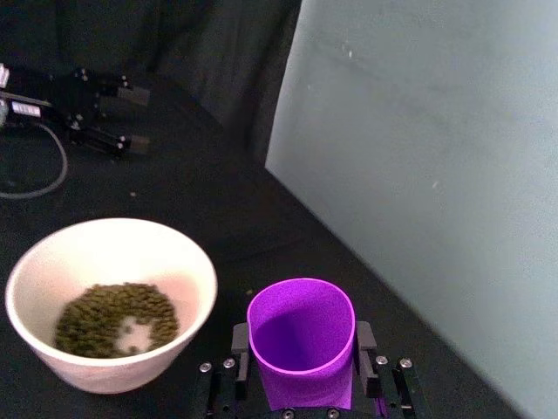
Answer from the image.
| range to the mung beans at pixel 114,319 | 11.0 in. |
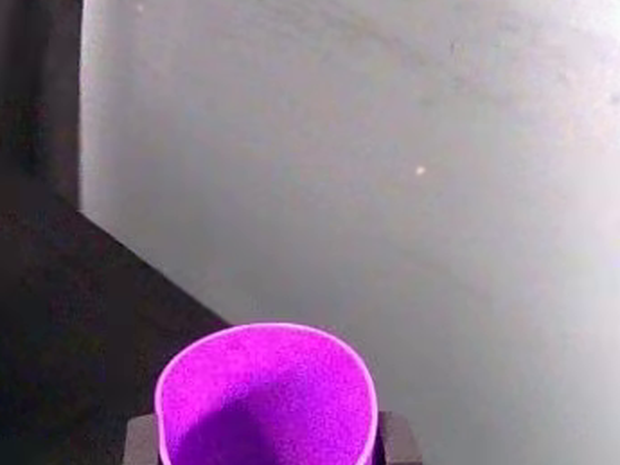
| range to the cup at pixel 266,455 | 7.2 in. |
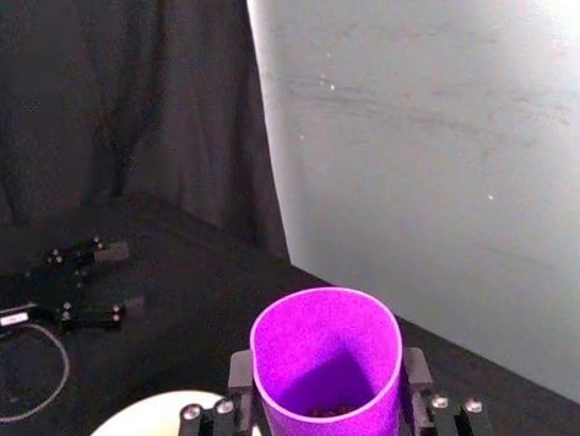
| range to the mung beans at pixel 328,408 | 7.4 in. |
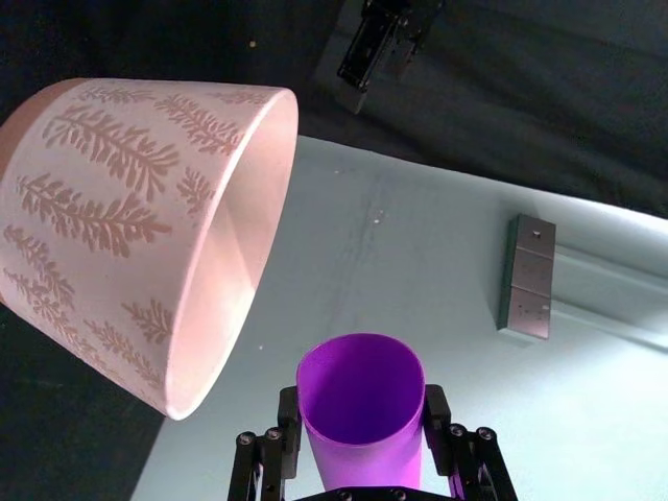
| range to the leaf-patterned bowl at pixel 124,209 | 4.3 in. |
